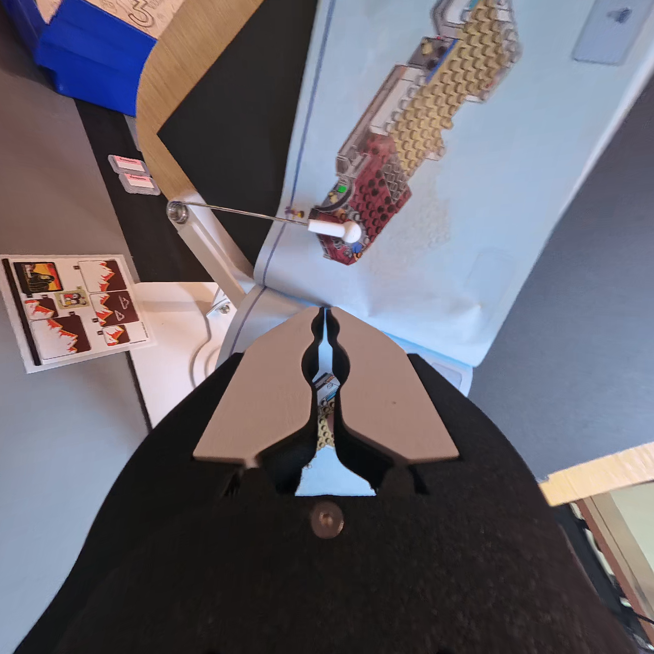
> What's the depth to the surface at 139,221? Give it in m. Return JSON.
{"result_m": 0.300}
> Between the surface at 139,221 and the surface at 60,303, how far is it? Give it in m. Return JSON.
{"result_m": 0.123}
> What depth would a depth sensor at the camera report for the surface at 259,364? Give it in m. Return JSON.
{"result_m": 0.091}
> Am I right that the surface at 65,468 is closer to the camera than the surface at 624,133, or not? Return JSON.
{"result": false}
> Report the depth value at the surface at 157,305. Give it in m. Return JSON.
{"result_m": 0.274}
